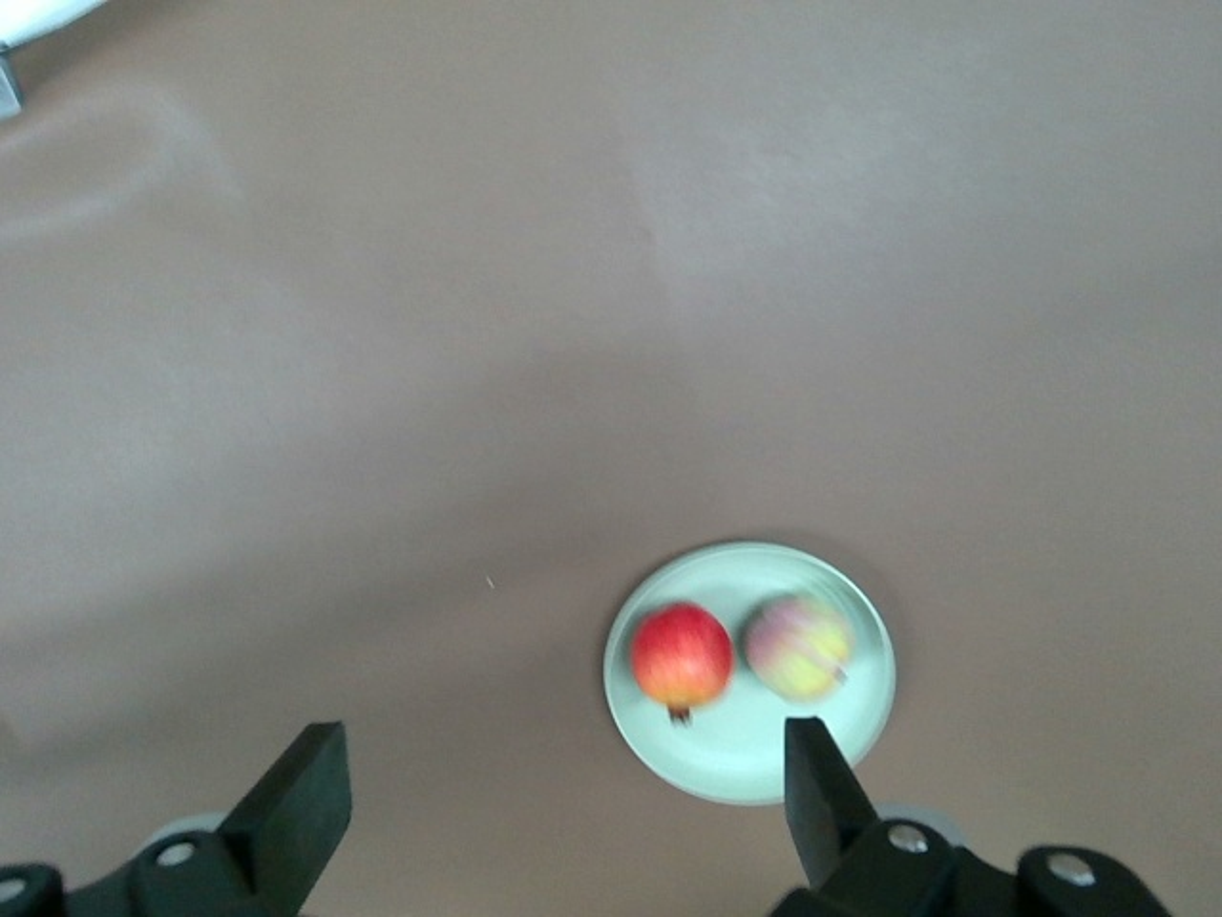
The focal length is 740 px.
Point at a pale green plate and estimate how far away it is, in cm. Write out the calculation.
Position in the image: (728, 759)
Opposite edges: (622, 734), (872, 606)
Size in pixels = √((872 - 622)² + (734 - 606)²) = 281 px
Physical size ≈ 22.5 cm
Depth = focal length · physical size / size in pixels = 740 · 22.5 / 281 = 59.3 cm
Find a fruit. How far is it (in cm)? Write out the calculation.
Position in the image: (680, 644)
Opposite edges: (644, 619), (718, 694)
Size in pixels = √((718 - 644)² + (694 - 619)²) = 105 px
Physical size ≈ 7.6 cm
Depth = focal length · physical size / size in pixels = 740 · 7.6 / 105 = 53.6 cm
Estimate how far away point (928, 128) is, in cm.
50.6
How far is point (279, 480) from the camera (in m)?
0.594
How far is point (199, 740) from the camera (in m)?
0.654
